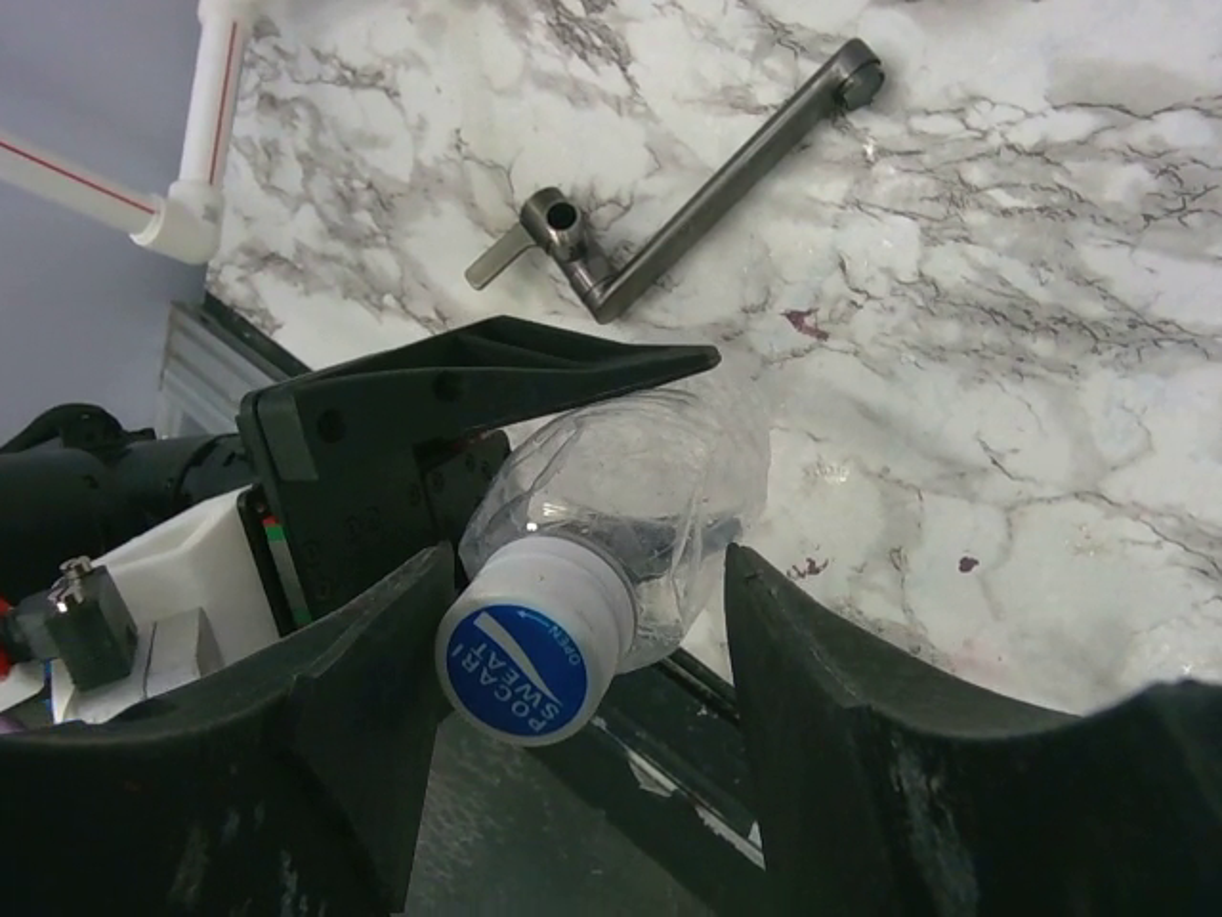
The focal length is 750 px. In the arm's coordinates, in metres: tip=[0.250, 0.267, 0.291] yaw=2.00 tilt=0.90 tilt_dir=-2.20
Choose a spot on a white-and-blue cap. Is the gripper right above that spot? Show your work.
White-and-blue cap: pixel (526, 660)
Going straight down, the gripper lands at: (894, 442)
Error right in the picture ≈ 0.009 m (measured parallel to the ground, though from here the point appears left of the landing spot)
Error up in the picture ≈ -0.009 m
Picture right, in the arm's axes = (cos(yaw), sin(yaw)) = (cos(2.00), sin(2.00)) = (-0.416, 0.909)
Picture up, in the arm's axes = (-sin(yaw), cos(yaw)) = (-0.909, -0.416)
Move = error right × picture right + error up × picture up = 0.009 × (-0.416, 0.909) + (-0.009) × (-0.909, -0.416) = (0.004, 0.012) m
Goal = tip + move = (0.250, 0.267) + (0.004, 0.012) = (0.254, 0.279) m
Length of the move = √(0.004² + 0.012²) = 0.013 m
Lined up (within 0.02 m)? 0.013 < 0.02, so yes
